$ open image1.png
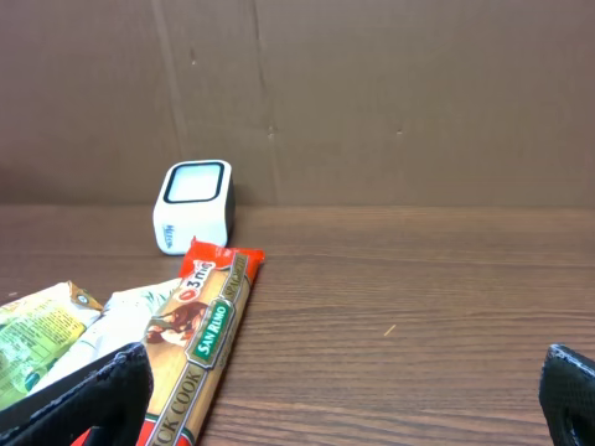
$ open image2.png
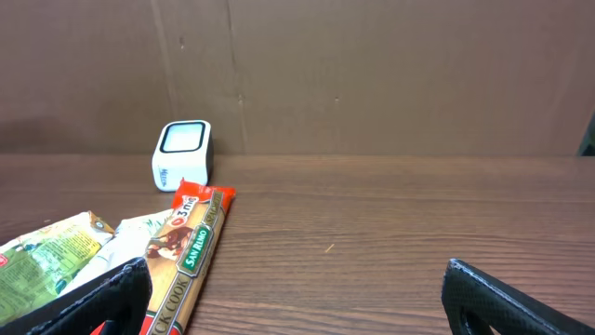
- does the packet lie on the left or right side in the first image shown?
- Left.
